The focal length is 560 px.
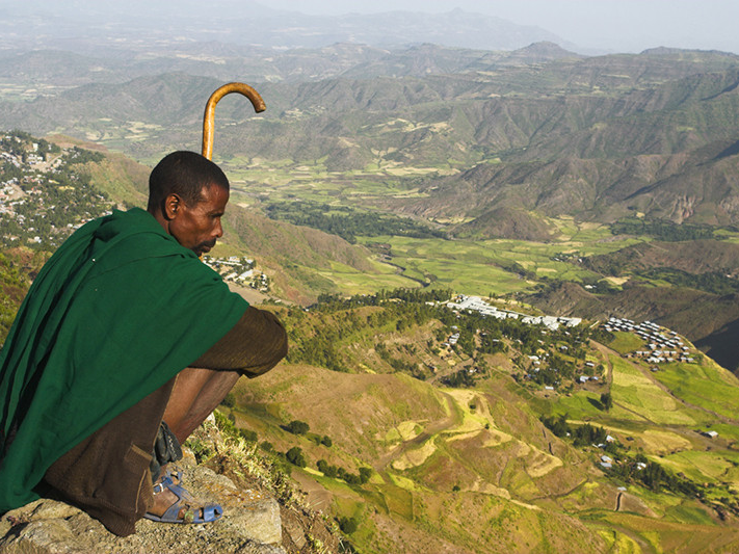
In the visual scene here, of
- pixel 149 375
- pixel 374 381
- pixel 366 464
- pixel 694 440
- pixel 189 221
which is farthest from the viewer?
pixel 694 440

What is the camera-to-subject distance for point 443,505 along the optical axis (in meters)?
29.2

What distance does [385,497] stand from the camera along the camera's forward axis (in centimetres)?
2836

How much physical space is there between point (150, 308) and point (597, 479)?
61.9 m

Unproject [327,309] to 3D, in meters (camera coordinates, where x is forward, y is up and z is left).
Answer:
(75.45, -4.33, 5.57)

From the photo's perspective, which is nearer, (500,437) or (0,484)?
(0,484)

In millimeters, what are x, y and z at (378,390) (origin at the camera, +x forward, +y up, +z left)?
(47215, -9500, -780)

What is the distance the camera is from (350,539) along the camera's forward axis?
19.3 meters

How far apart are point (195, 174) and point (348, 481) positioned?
2824 centimetres

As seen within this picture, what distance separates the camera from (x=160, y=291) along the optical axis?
3.44m

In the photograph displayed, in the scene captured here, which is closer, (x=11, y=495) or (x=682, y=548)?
(x=11, y=495)

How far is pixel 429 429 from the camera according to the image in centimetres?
4777

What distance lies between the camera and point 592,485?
53.8m

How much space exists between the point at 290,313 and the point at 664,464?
4696 cm

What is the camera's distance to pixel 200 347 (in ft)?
11.5

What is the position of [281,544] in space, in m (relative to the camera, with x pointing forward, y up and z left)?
(5.63, -2.67, 0.88)

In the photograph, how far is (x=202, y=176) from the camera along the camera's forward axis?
161 inches

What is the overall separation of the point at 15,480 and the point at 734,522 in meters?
67.5

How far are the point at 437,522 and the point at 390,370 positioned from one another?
43.4m

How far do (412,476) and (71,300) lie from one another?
40.1m

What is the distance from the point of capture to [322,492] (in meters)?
23.1

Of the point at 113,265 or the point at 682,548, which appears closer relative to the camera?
the point at 113,265

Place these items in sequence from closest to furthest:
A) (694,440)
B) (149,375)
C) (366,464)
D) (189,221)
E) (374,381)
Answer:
(149,375) → (189,221) → (366,464) → (374,381) → (694,440)
